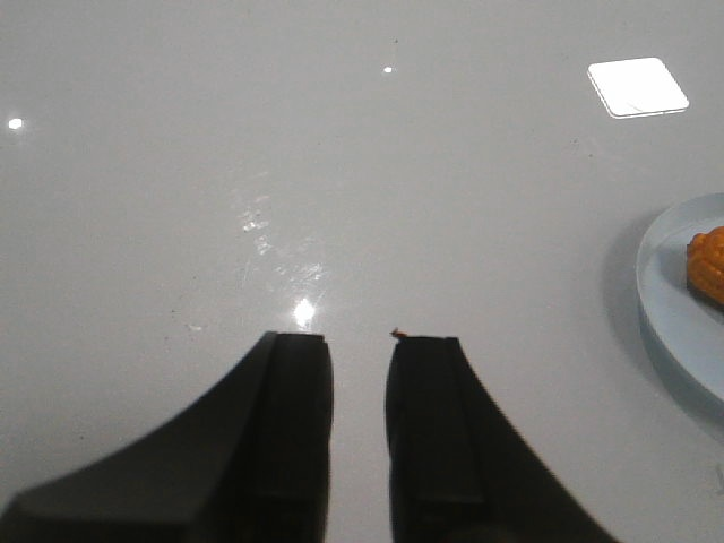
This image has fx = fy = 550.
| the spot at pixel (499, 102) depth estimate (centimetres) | 50.8 |
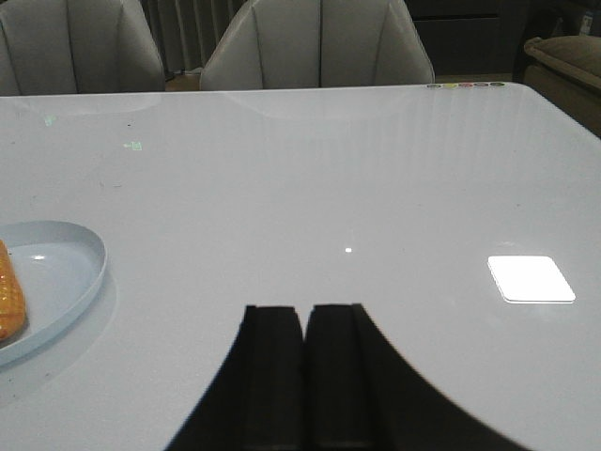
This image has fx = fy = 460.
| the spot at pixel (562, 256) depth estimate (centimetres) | 40.2 |
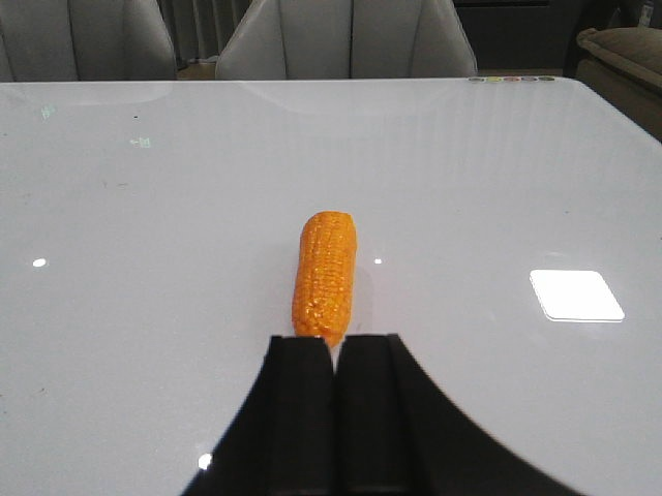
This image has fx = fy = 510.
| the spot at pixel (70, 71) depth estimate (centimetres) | 114.4 |
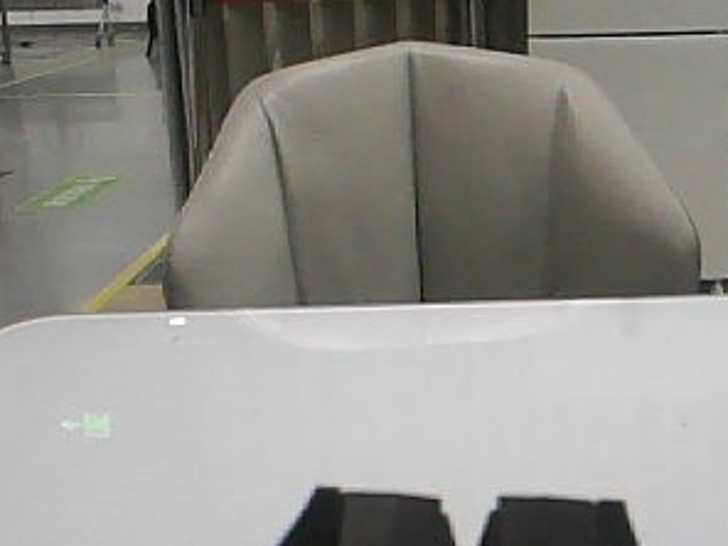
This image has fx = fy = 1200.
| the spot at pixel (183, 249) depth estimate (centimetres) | 106.5 |
